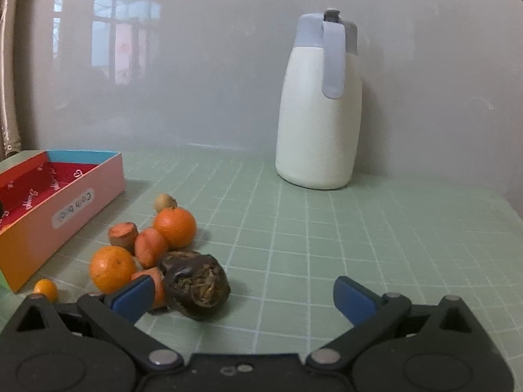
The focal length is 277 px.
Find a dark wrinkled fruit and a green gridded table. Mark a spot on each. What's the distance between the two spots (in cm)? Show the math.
Dark wrinkled fruit: at (196, 281), depth: about 18.2 cm
Green gridded table: at (363, 239), depth: about 30.0 cm
Gap across the image: about 17.1 cm
Depth gap = 30.0 - 18.2 = 11.8 cm
Straight-line distance = sqrt(gap across the image^2 + depth gap^2) = sqrt(17.1^2 + 11.8^2) = 20.8 cm
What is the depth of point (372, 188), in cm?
43.6
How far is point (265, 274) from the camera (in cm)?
24.4
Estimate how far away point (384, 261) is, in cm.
26.3
